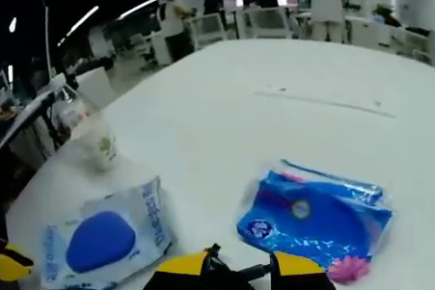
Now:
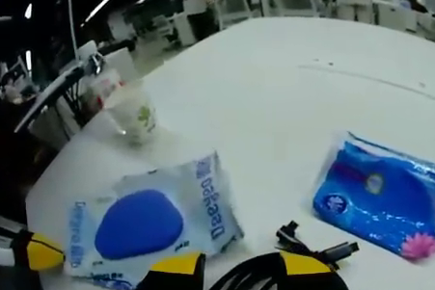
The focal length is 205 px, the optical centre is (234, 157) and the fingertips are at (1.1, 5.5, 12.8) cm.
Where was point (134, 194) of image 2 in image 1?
[95, 215]
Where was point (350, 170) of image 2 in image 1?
[276, 197]
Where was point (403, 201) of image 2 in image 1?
[331, 226]
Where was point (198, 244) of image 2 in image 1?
[147, 252]
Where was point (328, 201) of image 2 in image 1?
[252, 227]
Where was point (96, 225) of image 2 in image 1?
[66, 245]
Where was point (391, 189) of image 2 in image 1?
[318, 214]
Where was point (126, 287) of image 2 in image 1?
out of view
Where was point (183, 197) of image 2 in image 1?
[134, 215]
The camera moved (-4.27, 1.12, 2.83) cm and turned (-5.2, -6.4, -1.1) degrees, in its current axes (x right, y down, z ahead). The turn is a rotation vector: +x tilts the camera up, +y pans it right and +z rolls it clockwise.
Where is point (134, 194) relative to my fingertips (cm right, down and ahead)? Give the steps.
In image 1: (95, 215)
Lens distortion: too large to triangulate
Estimated depth ≈ 21.2 cm
Right of the camera ≈ -11.5 cm
Down from the camera ≈ 4.2 cm
From the fingertips = (right, down, depth) - fingertips = (-11.5, 4.2, 21.2) - (1.1, 5.5, 12.8) = (-12.6, -1.3, 8.4) cm
Would the fingertips close on that exact spot? no
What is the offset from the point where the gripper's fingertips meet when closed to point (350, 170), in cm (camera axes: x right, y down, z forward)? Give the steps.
In image 1: (276, 197)
Lens distortion: too large to triangulate
Estimated depth ≈ 16.0 cm
Right of the camera ≈ 10.2 cm
Down from the camera ≈ 1.1 cm
From the fingertips = (right, down, depth) - fingertips = (10.2, 1.1, 16.0) - (1.1, 5.5, 12.8) = (9.1, -4.4, 3.2) cm
Would the fingertips close on that exact spot? no
